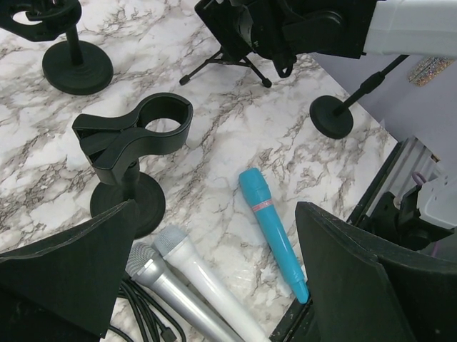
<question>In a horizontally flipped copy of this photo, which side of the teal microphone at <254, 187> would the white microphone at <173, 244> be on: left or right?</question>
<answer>right</answer>
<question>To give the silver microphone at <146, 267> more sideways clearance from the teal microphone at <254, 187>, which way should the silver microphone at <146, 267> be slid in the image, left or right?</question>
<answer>left</answer>
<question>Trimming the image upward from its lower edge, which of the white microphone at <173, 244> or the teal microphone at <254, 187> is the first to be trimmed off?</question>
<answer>the white microphone</answer>
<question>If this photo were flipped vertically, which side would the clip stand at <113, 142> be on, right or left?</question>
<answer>left</answer>
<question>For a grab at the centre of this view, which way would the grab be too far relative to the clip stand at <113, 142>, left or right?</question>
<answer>right</answer>
